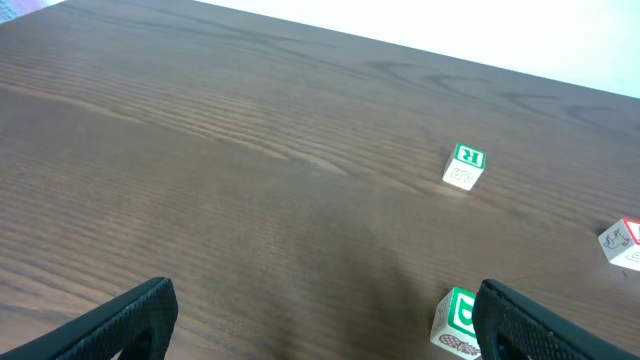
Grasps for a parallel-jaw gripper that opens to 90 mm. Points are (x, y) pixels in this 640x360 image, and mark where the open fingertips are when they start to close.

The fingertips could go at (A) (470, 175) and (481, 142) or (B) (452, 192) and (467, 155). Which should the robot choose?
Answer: B

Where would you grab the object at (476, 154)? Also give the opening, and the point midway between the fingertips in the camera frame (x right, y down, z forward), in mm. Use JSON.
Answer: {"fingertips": [[436, 162], [485, 182]], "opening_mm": 52, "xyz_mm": [143, -8, 335]}

